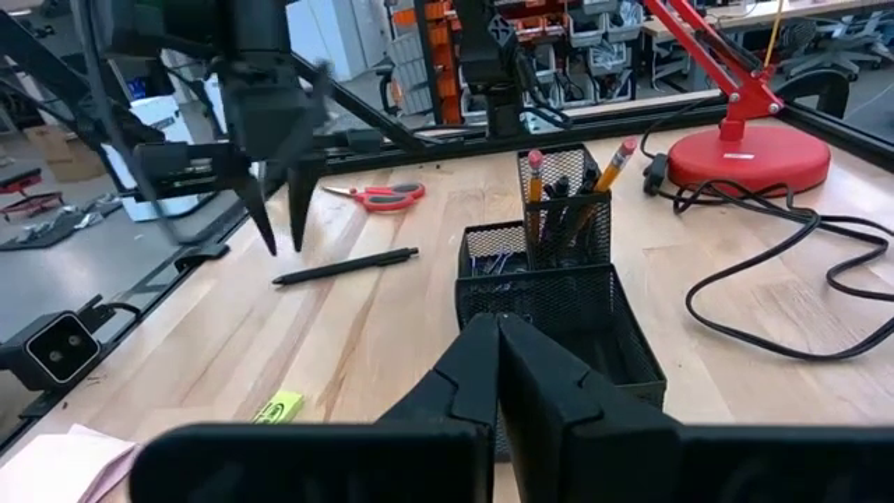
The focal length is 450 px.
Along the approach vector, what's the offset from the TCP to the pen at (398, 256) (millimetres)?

318 mm

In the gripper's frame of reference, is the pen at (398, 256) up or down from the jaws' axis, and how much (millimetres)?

103 mm down

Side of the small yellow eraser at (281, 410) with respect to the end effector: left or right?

Left

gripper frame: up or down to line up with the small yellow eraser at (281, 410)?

Down

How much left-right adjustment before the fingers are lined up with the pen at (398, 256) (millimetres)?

60 mm to the left

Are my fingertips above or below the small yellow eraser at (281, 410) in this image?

Above

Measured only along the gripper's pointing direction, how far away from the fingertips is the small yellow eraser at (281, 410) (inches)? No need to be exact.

6 in

